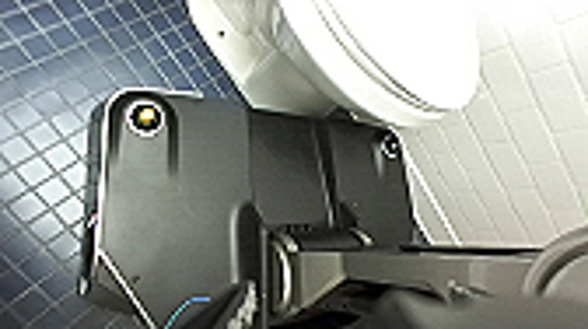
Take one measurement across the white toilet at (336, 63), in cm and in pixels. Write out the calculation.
True span ≈ 60.1 cm
Edges: (225, 63), (477, 63)
Apparent span = 477 − 225 = 252 px
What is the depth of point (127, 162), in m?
0.448
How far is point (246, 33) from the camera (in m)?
0.879
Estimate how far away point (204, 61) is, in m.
0.844
